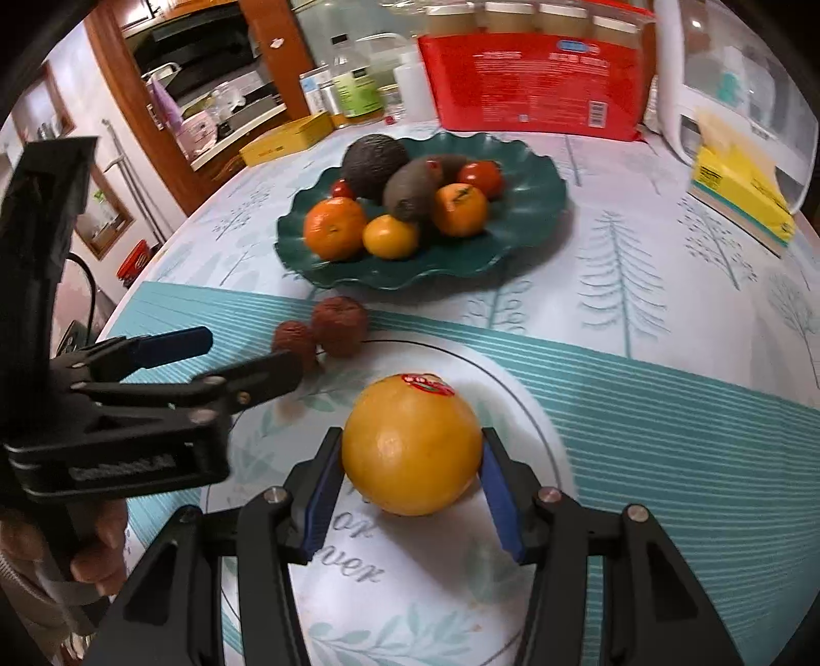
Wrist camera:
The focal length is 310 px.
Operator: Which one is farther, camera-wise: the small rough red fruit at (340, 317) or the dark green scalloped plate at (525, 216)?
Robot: The dark green scalloped plate
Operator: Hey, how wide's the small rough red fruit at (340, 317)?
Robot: 3.1 centimetres
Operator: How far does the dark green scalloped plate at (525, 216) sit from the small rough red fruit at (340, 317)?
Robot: 14.6 centimetres
